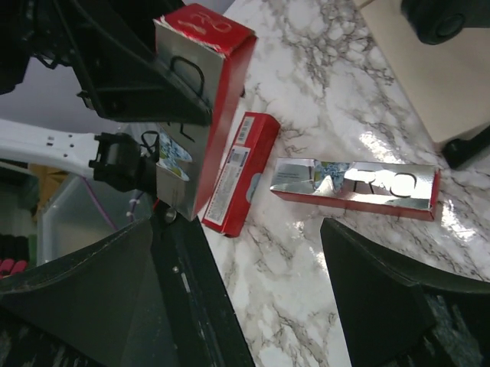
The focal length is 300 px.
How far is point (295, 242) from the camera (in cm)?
39.9
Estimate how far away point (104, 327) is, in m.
0.099
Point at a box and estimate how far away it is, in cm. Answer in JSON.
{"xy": [400, 190], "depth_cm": 29.9}
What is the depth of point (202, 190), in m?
0.275
